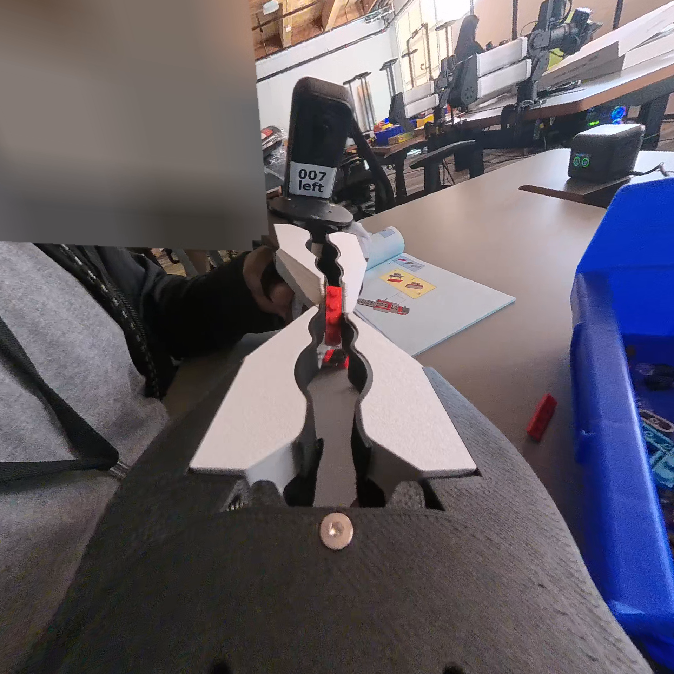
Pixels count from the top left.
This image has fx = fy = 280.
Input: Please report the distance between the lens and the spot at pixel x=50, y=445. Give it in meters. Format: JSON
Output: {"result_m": 0.169}
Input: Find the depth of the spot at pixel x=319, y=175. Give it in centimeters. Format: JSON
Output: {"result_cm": 24.5}
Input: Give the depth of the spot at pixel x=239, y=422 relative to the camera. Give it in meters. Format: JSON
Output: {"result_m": 0.075}
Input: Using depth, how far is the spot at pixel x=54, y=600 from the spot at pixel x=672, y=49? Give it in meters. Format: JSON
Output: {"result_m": 2.038}
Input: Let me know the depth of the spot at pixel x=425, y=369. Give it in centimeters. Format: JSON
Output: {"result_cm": 9.5}
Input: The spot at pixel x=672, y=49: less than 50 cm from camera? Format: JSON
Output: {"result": false}
